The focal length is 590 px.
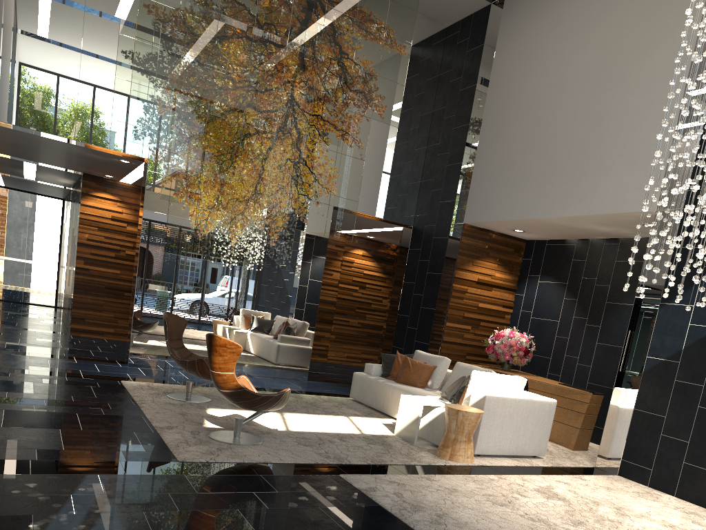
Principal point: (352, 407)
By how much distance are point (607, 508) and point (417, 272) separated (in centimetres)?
591

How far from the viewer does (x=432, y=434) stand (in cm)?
635

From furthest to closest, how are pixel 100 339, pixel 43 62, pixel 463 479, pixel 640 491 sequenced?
pixel 100 339, pixel 43 62, pixel 640 491, pixel 463 479

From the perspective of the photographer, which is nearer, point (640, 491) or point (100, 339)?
point (640, 491)

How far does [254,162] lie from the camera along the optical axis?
7738mm

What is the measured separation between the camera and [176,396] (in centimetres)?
669

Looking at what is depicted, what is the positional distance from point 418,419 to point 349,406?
1912 mm

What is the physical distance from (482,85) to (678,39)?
3156mm

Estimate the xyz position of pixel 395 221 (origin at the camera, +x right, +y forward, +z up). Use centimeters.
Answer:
(71, 993, 312)

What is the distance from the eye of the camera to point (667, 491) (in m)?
5.92

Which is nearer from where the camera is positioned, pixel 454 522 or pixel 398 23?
pixel 454 522

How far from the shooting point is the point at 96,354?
351 inches

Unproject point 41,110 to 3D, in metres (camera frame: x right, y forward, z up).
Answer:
(-3.82, 7.30, 3.65)

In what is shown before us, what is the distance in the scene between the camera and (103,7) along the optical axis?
736cm

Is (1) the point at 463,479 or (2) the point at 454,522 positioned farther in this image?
(1) the point at 463,479

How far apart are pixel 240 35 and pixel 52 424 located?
214 inches

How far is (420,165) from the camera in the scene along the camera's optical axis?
32.5ft

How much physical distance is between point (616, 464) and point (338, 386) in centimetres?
461

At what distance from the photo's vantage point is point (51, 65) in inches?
285

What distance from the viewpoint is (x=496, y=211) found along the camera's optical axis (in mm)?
8322

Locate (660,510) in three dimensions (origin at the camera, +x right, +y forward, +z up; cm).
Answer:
(271, 525, -90)

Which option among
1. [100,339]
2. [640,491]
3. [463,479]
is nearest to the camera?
[463,479]

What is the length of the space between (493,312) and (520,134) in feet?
8.74
